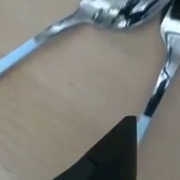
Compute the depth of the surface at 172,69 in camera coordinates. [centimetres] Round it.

12 centimeters.

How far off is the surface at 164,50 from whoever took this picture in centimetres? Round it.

12 centimeters.

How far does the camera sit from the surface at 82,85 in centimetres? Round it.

13 centimeters.

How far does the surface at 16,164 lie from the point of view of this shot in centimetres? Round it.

15 centimeters.

